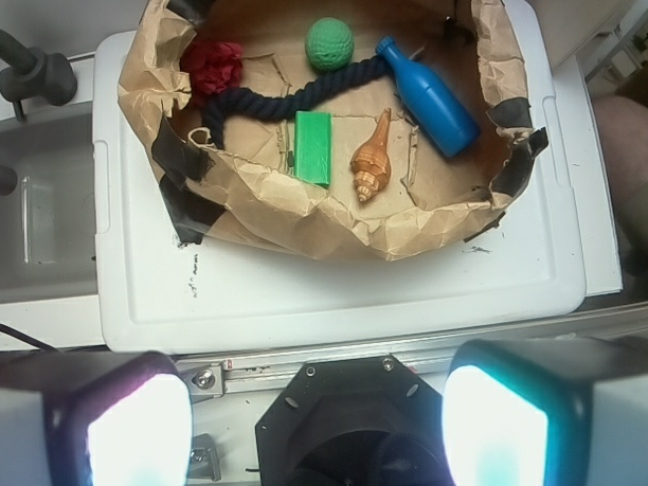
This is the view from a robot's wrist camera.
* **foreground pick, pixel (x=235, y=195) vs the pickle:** Pickle not found.
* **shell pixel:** (x=373, y=159)
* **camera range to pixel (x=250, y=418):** 10.9in.
